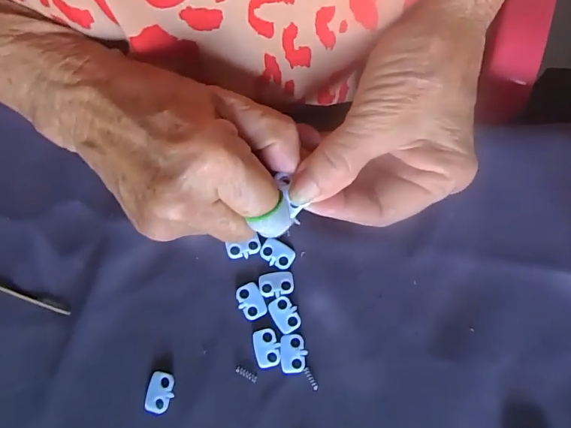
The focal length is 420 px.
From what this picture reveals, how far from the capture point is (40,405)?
21.2 centimetres

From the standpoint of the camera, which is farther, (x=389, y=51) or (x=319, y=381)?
(x=319, y=381)

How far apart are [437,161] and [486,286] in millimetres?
80

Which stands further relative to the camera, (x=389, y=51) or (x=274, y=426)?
(x=274, y=426)

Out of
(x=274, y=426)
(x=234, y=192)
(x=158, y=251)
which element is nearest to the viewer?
(x=234, y=192)

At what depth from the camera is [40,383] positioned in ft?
0.71

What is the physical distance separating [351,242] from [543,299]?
105 mm

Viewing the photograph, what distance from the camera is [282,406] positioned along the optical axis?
21.1cm

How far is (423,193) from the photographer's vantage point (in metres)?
0.20

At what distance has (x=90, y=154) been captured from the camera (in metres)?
0.19

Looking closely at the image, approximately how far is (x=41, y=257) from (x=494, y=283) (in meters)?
0.24

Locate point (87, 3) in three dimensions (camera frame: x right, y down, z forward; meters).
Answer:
(-0.079, -0.084, 0.168)

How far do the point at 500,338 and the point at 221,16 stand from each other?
0.685 feet

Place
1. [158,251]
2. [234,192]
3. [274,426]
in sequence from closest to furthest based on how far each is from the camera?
[234,192] < [274,426] < [158,251]

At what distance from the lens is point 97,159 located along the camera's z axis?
0.610 feet

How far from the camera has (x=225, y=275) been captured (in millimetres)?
227

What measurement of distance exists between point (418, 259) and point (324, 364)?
0.07 meters

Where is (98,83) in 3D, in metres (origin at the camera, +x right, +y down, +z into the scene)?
(-0.079, -0.055, 0.176)

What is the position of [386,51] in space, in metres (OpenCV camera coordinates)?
(0.044, -0.071, 0.183)

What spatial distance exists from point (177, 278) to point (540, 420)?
0.645 feet

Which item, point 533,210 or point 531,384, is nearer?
point 531,384

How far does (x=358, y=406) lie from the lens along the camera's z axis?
0.691 ft

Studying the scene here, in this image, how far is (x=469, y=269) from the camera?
0.23 m
